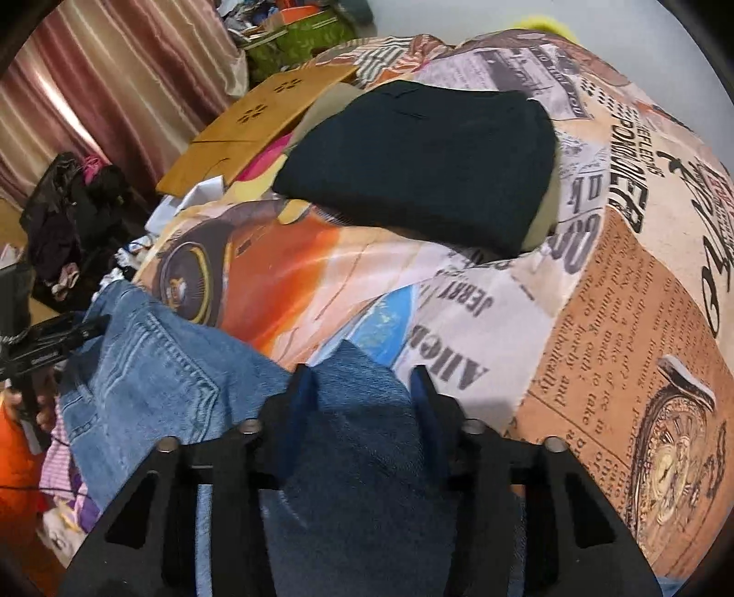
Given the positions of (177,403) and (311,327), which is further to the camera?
(311,327)

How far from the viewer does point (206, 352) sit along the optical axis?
0.15 m

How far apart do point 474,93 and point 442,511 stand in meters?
0.36

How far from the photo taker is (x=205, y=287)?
0.21 m

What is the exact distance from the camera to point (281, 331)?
0.19 metres

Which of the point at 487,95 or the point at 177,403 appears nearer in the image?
the point at 177,403

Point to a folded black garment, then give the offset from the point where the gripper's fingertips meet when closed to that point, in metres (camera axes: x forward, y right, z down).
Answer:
(422, 155), offset (0.068, 0.049, -0.154)

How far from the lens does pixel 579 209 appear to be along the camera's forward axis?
150mm

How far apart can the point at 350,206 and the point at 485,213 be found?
106mm

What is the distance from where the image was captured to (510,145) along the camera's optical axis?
6.88 inches

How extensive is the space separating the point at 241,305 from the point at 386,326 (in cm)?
11.8

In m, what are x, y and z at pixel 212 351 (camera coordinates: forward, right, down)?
(0.149, -0.085, 0.027)

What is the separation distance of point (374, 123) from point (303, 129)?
112mm

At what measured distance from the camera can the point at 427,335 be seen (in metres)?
0.13

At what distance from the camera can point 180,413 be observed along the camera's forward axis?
0.13 m

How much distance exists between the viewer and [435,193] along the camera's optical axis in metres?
0.18

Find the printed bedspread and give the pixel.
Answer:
[619, 299]

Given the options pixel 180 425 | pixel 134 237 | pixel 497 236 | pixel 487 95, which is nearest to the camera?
pixel 180 425

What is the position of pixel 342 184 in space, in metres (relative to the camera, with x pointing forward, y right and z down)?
(0.220, -0.013, -0.100)
